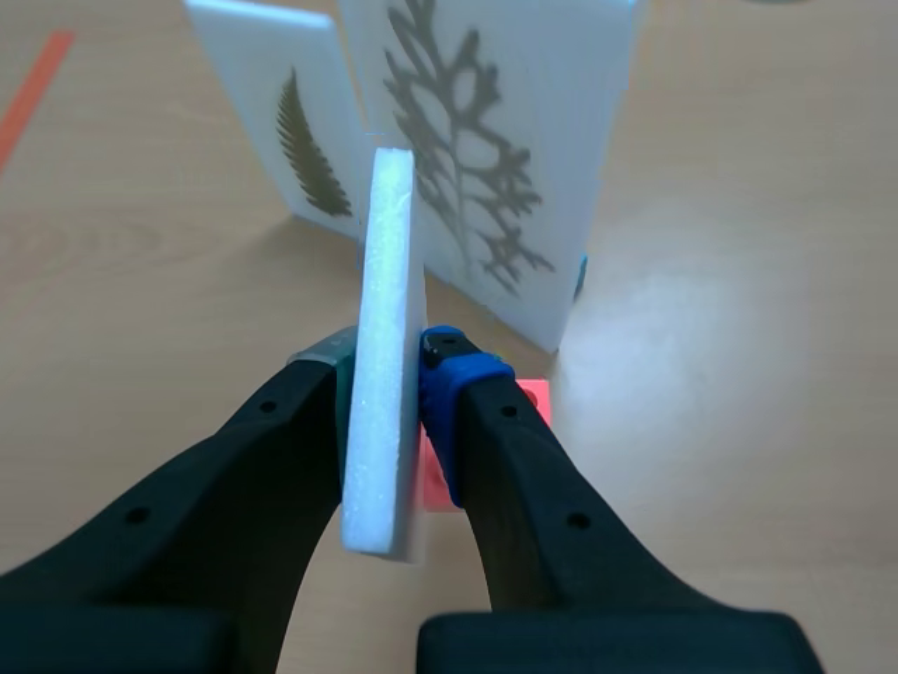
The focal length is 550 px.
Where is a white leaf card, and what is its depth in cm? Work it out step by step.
Position in the image: (383, 252)
Edge pixels: (381, 555), (389, 149)
Size in pixels = √((389 - 381)² + (555 - 149)²) = 406 px
True size ≈ 7.0 cm
Distance = focal length · true size / size in pixels = 550 · 7.0 / 406 = 9.5 cm
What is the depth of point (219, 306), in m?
0.261
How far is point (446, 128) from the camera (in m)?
0.168
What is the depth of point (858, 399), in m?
0.209
